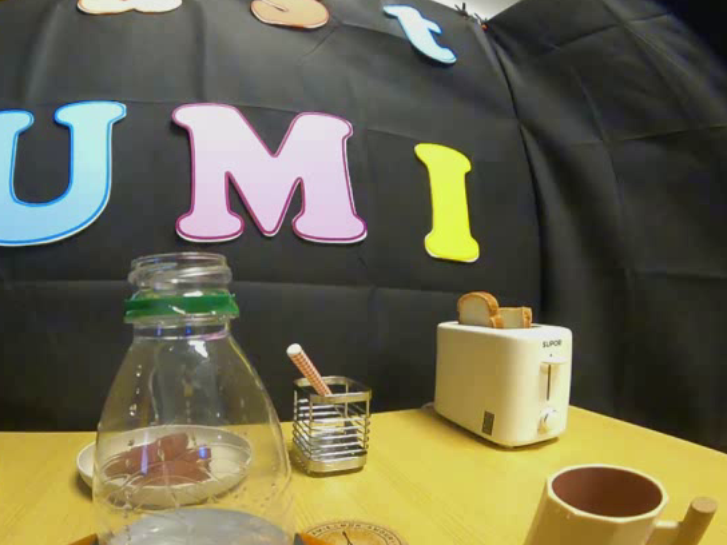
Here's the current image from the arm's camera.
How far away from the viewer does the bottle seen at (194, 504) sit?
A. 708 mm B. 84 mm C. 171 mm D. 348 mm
B

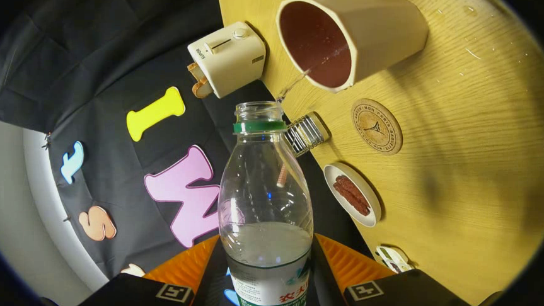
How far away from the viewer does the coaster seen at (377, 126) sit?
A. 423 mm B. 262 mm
B

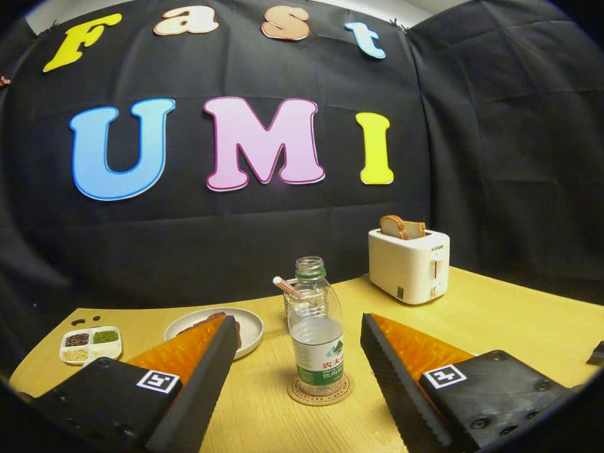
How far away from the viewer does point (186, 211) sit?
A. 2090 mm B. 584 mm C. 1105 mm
B

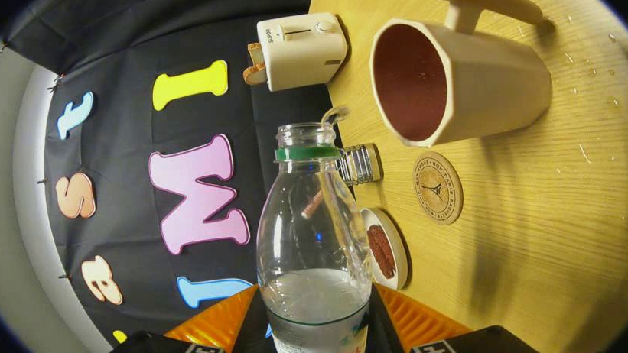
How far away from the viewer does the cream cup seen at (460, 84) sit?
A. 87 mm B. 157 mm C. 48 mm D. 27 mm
A

